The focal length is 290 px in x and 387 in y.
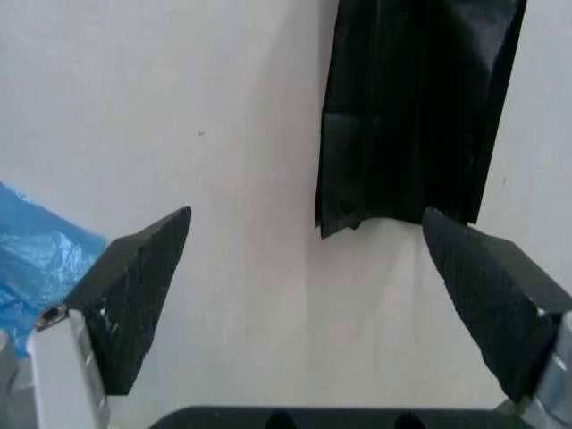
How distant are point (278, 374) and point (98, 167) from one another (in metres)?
0.380

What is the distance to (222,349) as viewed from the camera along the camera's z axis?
0.487 m

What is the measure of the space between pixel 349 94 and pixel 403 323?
330 millimetres

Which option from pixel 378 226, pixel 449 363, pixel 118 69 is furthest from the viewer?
pixel 449 363

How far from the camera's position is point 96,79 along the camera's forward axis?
1.255ft

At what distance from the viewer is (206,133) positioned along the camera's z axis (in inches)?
16.16

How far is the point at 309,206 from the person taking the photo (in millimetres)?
451

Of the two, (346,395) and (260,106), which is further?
(346,395)

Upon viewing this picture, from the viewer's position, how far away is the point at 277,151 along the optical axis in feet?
1.412

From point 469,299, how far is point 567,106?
56.3cm

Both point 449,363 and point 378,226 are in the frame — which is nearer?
point 378,226

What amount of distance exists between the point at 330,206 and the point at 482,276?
29.8 centimetres

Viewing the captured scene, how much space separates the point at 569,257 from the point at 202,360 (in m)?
0.685

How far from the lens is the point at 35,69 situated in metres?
0.373

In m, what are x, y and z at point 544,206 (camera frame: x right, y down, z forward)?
(0.459, -0.013, 0.505)

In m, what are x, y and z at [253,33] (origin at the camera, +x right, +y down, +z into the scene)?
(-0.042, -0.187, 0.393)

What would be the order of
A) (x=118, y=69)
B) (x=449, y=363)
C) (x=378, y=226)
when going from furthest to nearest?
(x=449, y=363)
(x=378, y=226)
(x=118, y=69)

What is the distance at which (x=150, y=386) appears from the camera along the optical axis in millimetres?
489

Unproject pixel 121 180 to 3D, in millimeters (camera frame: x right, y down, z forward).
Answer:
(-233, -38, 410)

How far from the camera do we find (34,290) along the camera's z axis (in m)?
0.337

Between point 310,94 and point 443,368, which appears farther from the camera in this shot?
point 443,368

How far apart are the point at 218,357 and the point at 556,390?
0.478m

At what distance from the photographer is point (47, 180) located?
399 millimetres
